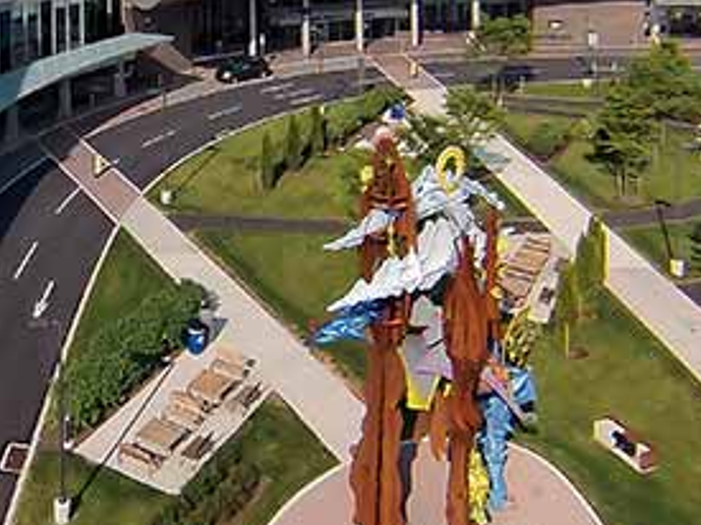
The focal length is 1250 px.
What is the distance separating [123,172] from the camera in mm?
57052

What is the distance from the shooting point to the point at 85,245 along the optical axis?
47.8 m

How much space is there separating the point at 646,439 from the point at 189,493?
12.8m

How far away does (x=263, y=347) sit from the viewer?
39643 mm

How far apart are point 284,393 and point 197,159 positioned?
24388 millimetres

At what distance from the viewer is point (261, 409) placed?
3561 centimetres

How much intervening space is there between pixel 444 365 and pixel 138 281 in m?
19.7

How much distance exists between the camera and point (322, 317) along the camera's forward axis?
1667 inches

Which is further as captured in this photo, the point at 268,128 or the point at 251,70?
the point at 251,70

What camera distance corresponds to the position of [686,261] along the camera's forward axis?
1873 inches

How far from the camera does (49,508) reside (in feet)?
100

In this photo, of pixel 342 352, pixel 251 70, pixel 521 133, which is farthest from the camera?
pixel 251 70

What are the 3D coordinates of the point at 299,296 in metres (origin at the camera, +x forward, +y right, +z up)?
(43.98, -1.84, -1.17)

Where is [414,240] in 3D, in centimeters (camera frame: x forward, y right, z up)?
(2636, 125, 47)

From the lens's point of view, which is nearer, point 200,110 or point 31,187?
point 31,187

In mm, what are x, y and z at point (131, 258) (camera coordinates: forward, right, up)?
(46383, -8195, 128)

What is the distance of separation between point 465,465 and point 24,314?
65.2 ft

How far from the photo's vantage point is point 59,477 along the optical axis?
3167cm

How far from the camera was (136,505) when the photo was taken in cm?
3072

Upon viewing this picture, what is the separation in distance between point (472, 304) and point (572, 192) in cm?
3002

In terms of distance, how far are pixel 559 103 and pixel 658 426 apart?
119 feet

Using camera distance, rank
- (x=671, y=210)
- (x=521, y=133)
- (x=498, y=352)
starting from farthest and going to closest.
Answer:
(x=521, y=133)
(x=671, y=210)
(x=498, y=352)
